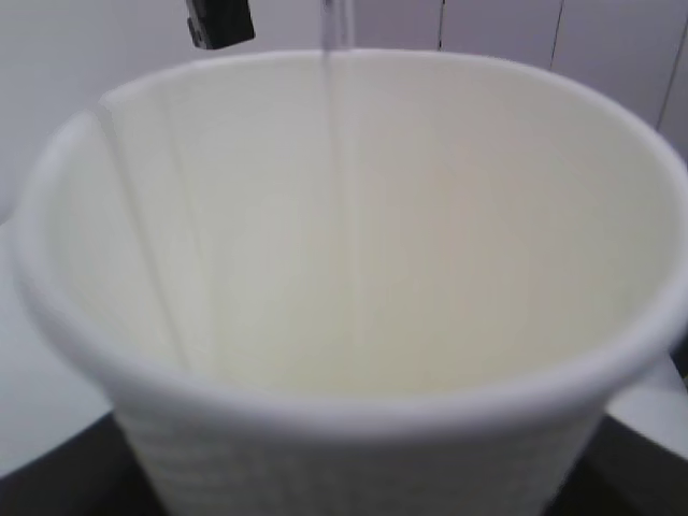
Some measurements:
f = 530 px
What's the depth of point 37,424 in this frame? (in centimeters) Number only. 31.1
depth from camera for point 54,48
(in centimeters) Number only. 58.3
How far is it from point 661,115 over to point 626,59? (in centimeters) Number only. 32.4
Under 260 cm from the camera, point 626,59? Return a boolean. True
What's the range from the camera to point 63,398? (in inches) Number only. 12.9
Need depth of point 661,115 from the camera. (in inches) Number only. 88.1
